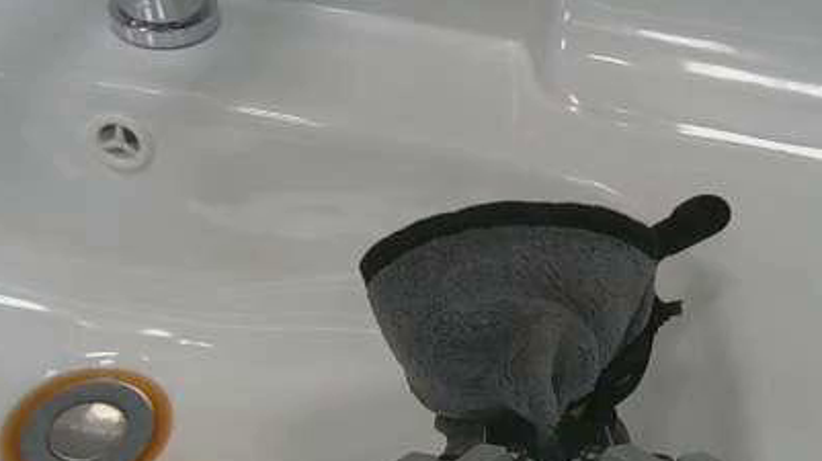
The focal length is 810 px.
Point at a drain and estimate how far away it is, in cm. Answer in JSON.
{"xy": [91, 429], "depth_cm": 36.3}
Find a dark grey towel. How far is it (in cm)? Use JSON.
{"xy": [515, 306], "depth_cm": 20.4}
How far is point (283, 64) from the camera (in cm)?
38.1
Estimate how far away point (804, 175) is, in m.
0.377
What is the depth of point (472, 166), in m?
0.361
